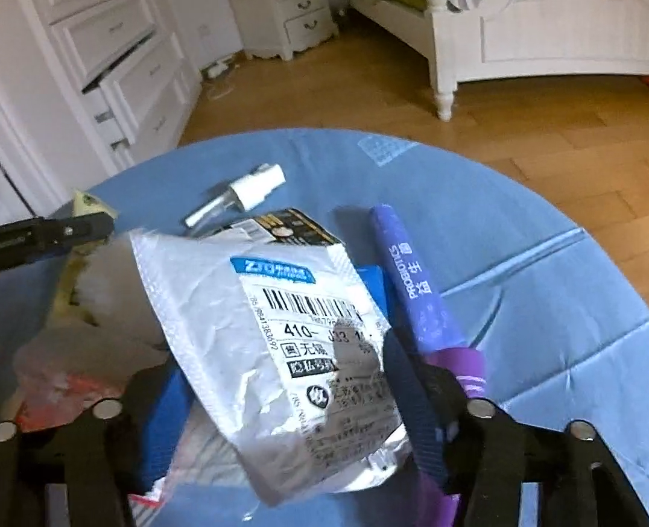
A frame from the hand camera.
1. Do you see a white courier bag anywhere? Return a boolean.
true
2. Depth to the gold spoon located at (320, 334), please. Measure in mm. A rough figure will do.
not in the image
